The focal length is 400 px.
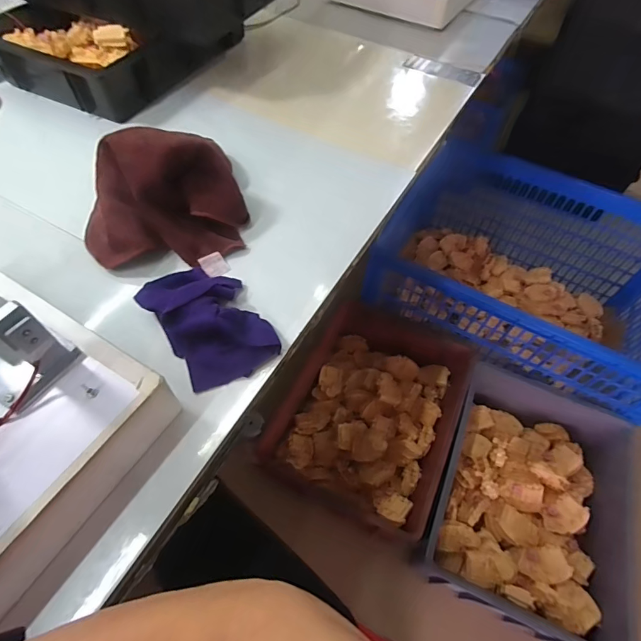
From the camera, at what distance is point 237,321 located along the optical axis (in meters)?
0.439

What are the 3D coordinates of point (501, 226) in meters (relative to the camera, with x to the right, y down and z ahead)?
(0.653, -0.339, 1.426)

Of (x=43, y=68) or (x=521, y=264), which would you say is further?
(x=521, y=264)

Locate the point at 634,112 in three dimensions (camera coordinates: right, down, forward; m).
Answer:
(1.097, -0.727, 1.382)

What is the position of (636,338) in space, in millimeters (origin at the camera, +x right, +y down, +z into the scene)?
(962, 55, 1204)

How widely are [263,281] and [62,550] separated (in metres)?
0.339

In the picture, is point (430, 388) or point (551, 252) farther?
point (551, 252)

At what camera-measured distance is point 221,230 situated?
53.4 cm

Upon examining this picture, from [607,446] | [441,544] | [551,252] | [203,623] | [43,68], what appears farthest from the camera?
[551,252]

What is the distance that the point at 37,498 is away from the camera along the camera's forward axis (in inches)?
11.78

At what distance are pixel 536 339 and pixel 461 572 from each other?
563mm

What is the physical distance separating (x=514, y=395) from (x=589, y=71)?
1.173m

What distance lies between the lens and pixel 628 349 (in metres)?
1.232

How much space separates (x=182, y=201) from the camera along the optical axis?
50.2 centimetres

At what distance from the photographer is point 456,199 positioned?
143.2 centimetres

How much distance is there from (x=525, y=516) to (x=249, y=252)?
0.879 m

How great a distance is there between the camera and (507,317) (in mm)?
971

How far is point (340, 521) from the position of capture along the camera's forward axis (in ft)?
3.190

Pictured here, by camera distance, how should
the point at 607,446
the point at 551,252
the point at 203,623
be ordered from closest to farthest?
1. the point at 203,623
2. the point at 607,446
3. the point at 551,252

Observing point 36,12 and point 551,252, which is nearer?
point 36,12

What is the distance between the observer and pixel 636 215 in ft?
3.950

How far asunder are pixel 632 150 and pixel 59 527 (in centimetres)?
193.0

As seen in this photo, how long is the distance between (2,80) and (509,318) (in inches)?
45.25
